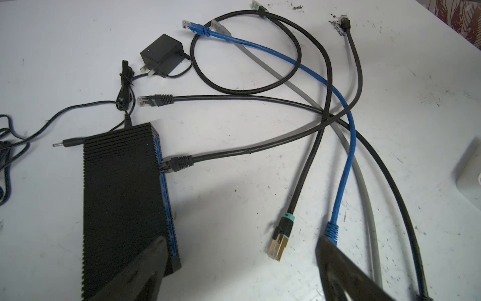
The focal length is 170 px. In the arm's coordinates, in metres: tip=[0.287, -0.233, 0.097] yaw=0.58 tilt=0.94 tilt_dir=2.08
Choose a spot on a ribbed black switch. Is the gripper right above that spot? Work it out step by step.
Ribbed black switch: pixel (122, 198)
Where the gripper would land: (228, 242)
Offset right in the image ≈ -0.100 m
Offset up in the image ≈ 0.034 m
Image right, in the arm's axes = (cos(yaw), sin(yaw)) = (cos(0.58), sin(0.58)) = (0.836, 0.548)
Image up, in the arm's axes = (-sin(yaw), cos(yaw)) = (-0.548, 0.836)
Move = offset right × image right + offset up × image up = -0.100 × (0.836, 0.548) + 0.034 × (-0.548, 0.836) = (-0.102, -0.026) m
Goal = tip + move = (0.287, -0.233) + (-0.102, -0.026) = (0.185, -0.259) m
Length of the move = √((-0.102)² + (-0.026)²) = 0.105 m
Lined up (within 0.02 m)? 0.105 ≥ 0.02, so no
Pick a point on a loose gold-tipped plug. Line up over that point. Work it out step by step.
Loose gold-tipped plug: pixel (278, 241)
Where the gripper would land: (228, 242)
Offset right in the image ≈ 0.048 m
Offset up in the image ≈ 0.001 m
Image right, in the arm's axes = (cos(yaw), sin(yaw)) = (cos(0.58), sin(0.58)) = (0.836, 0.548)
Image up, in the arm's axes = (-sin(yaw), cos(yaw)) = (-0.548, 0.836)
Move = offset right × image right + offset up × image up = 0.048 × (0.836, 0.548) + 0.001 × (-0.548, 0.836) = (0.040, 0.027) m
Goal = tip + move = (0.287, -0.233) + (0.040, 0.027) = (0.327, -0.206) m
Length of the move = √(0.040² + 0.027²) = 0.048 m
Lined up already (within 0.02 m)? 0.048 ≥ 0.02, so no
